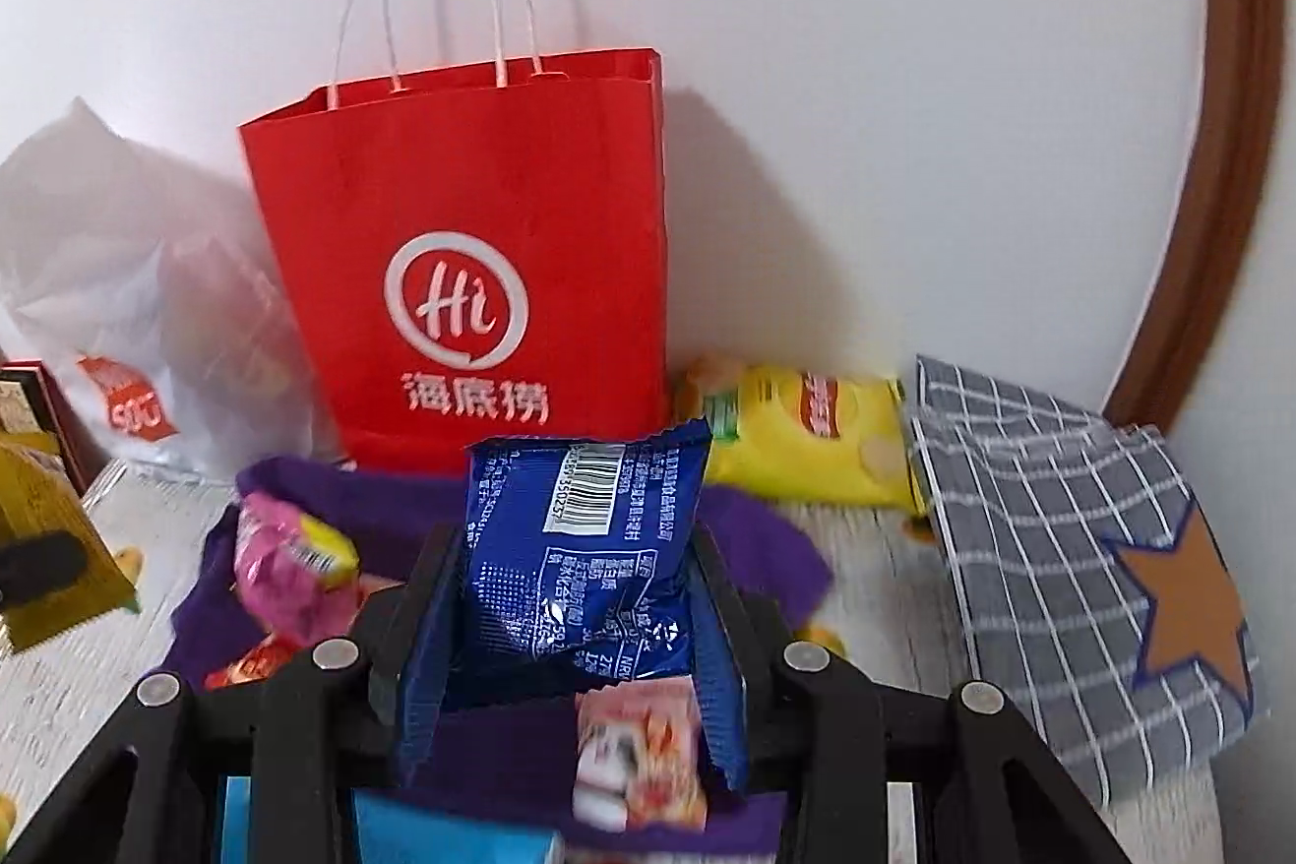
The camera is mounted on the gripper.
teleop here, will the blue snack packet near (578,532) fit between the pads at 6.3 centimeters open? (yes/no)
yes
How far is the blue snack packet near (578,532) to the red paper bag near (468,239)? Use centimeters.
about 22.2 centimeters
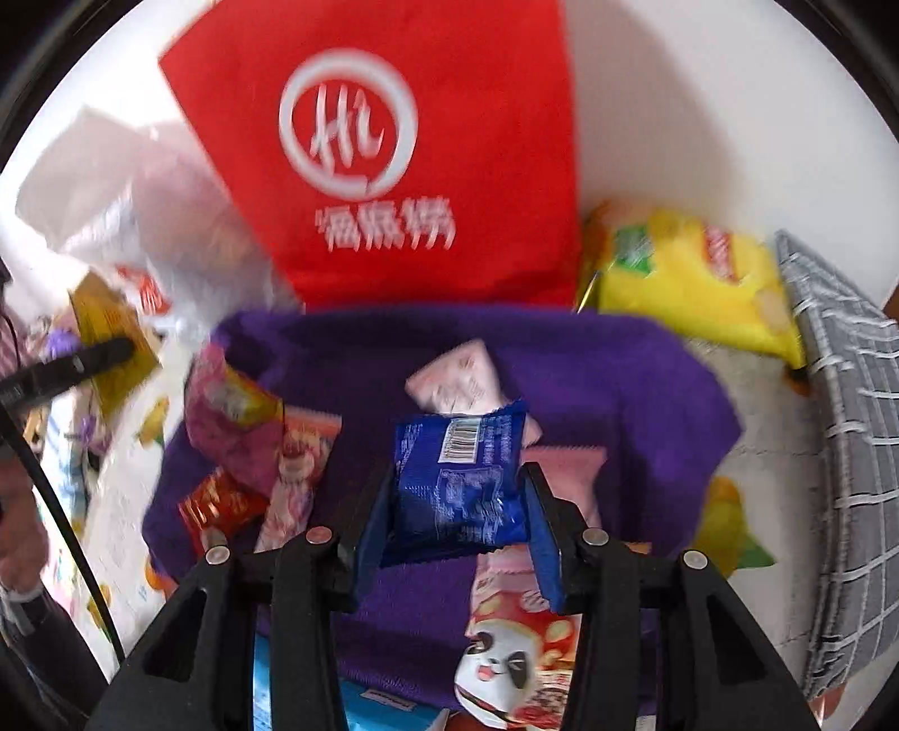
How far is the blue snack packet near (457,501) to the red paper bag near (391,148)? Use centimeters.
about 15.7 centimeters
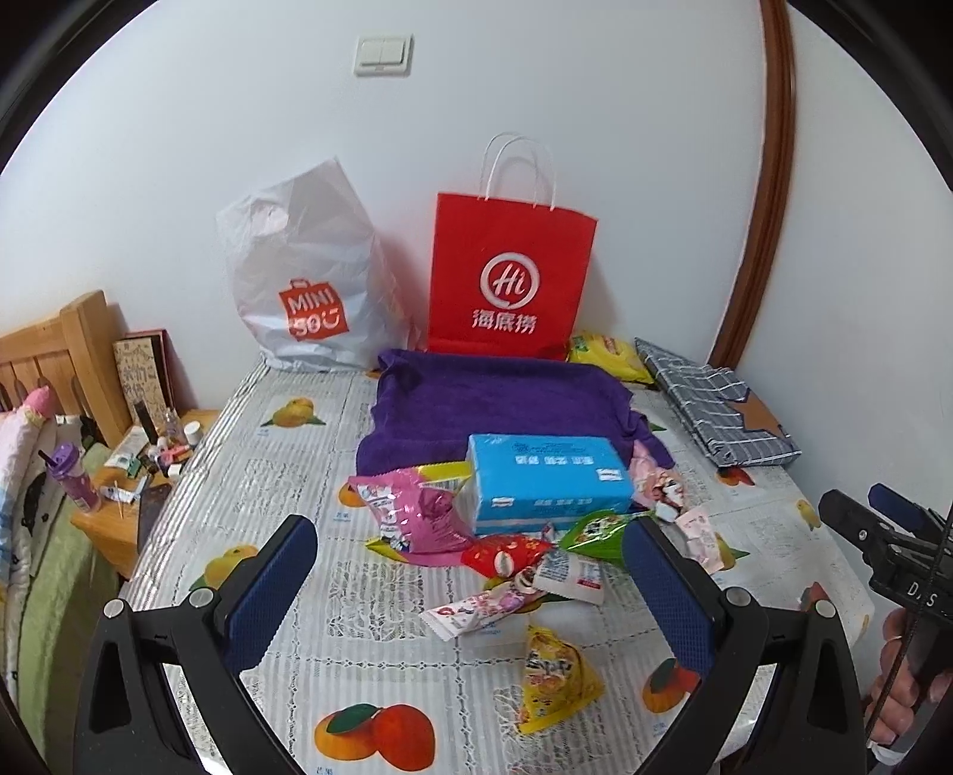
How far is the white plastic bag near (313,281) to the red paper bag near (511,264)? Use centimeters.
about 27.5 centimeters
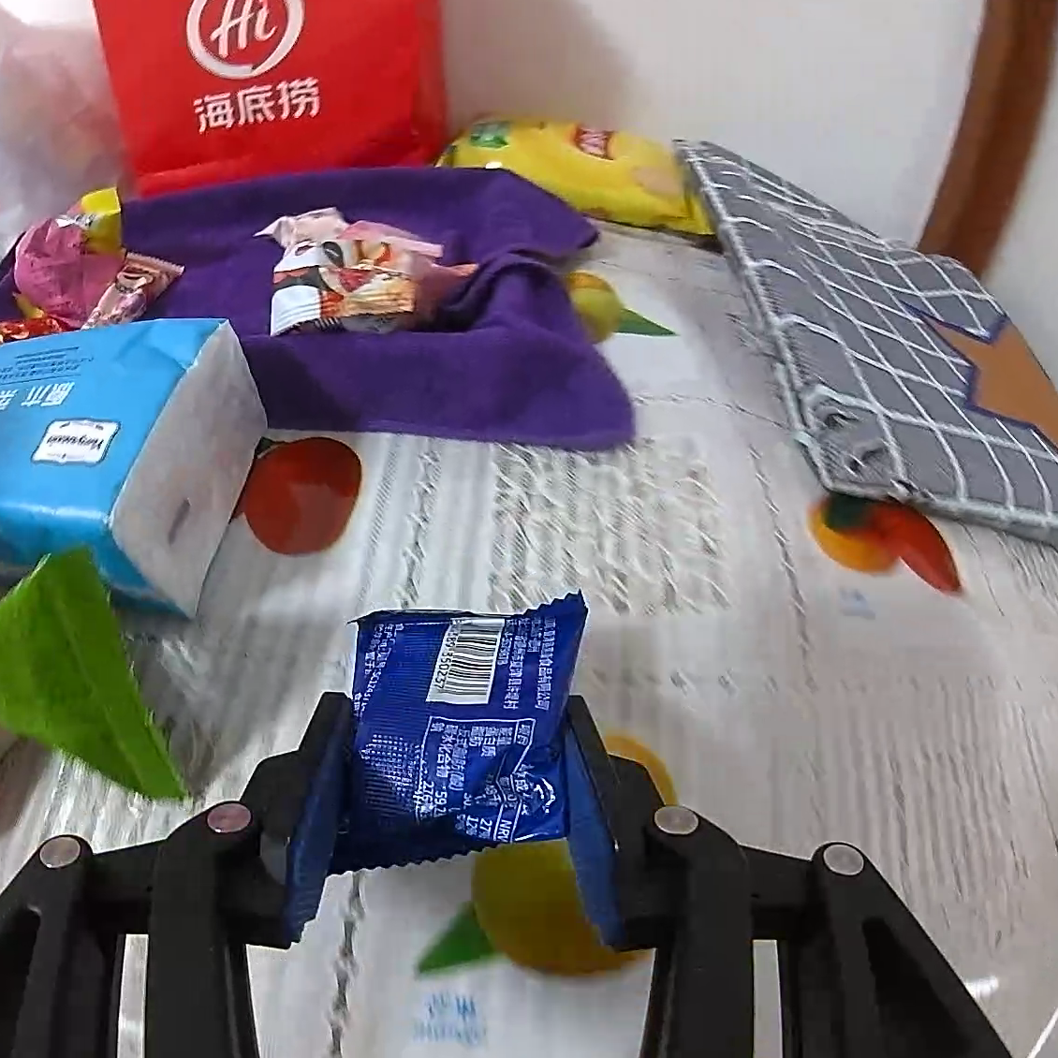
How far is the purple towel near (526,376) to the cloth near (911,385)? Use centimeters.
about 19.4 centimeters
